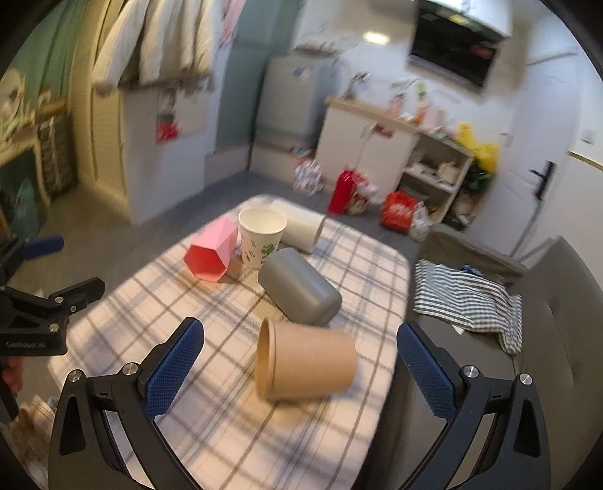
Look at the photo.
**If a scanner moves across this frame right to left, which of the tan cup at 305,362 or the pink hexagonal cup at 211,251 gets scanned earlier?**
the tan cup

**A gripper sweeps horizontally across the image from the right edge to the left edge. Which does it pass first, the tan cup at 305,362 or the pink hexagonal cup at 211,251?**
the tan cup

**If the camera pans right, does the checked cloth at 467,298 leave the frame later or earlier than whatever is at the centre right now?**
later

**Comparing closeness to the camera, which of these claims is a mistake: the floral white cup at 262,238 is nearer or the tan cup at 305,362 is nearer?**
the floral white cup is nearer

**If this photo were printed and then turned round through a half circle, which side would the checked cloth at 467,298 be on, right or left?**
left

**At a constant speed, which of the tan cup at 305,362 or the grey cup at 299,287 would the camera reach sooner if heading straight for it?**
the tan cup

